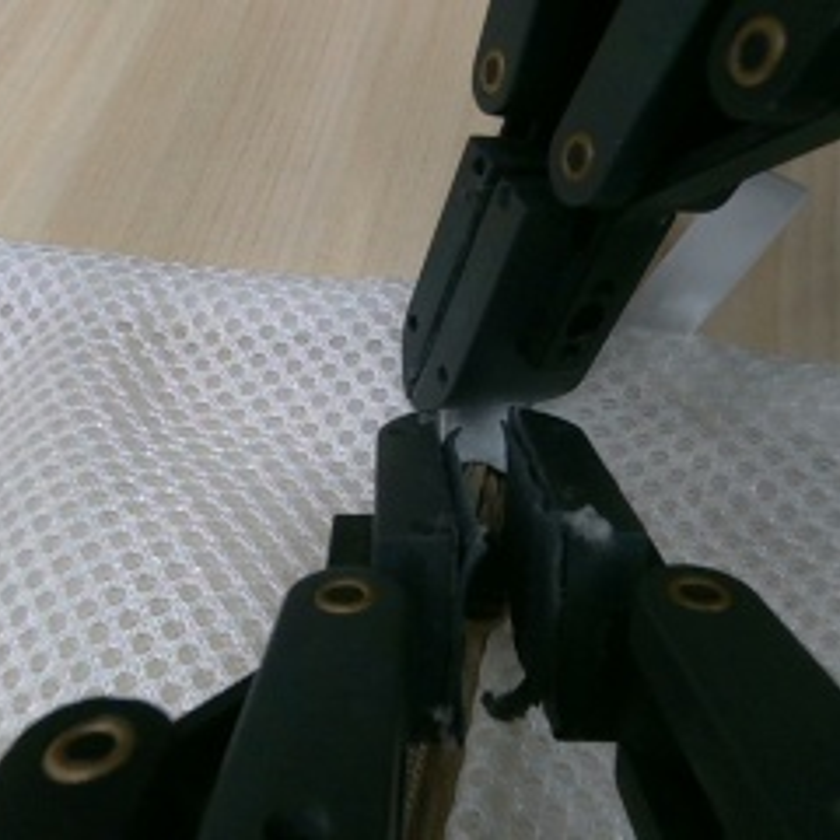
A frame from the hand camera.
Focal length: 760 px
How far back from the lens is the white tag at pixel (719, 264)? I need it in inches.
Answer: 4.6 inches.
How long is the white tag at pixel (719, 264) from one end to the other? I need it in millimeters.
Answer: 30 millimeters.
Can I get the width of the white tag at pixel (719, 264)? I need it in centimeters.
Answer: 1.1 centimeters.
